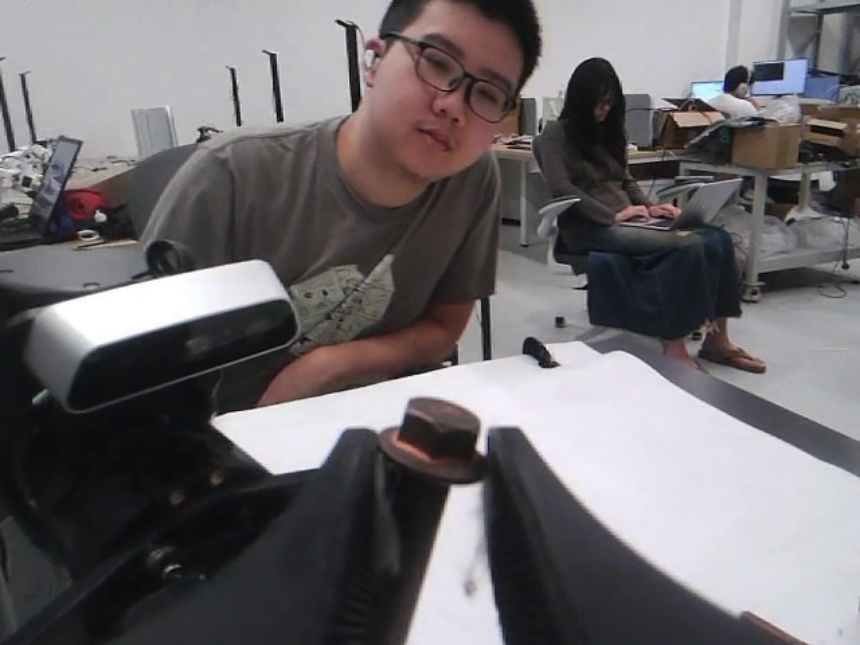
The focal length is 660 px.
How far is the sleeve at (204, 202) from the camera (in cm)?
69.6
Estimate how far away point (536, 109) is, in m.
4.31
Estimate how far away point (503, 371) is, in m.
0.80
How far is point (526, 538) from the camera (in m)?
0.08
